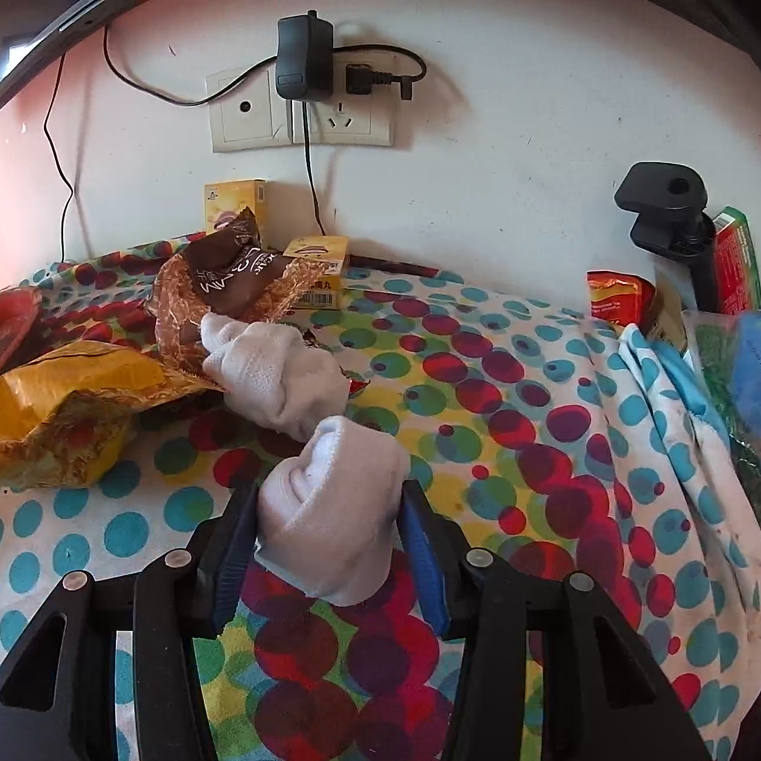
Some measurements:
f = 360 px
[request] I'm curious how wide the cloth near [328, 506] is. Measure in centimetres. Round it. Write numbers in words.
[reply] four centimetres
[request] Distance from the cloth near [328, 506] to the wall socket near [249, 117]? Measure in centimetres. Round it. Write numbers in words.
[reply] thirty-one centimetres
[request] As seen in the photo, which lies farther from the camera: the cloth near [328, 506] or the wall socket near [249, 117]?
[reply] the wall socket
